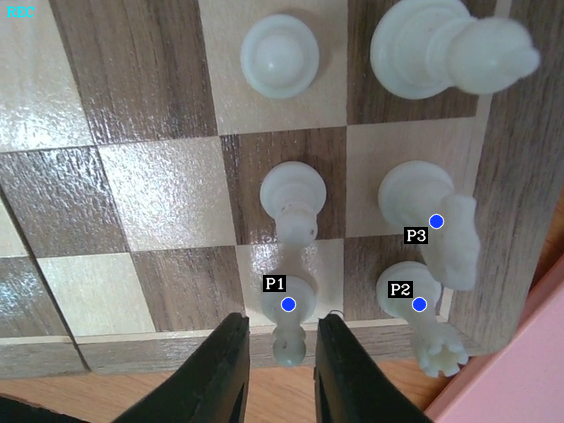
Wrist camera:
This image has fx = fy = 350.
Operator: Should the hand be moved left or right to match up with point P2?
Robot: Should be right.
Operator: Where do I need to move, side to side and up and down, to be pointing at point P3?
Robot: Move 0.029 meters to the right and 0.041 meters up.
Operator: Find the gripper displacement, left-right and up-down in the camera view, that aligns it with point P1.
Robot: It needs 0.001 meters to the right and 0.006 meters up.
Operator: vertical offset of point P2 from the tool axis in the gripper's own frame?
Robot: 0.012 meters up relative to the gripper axis.
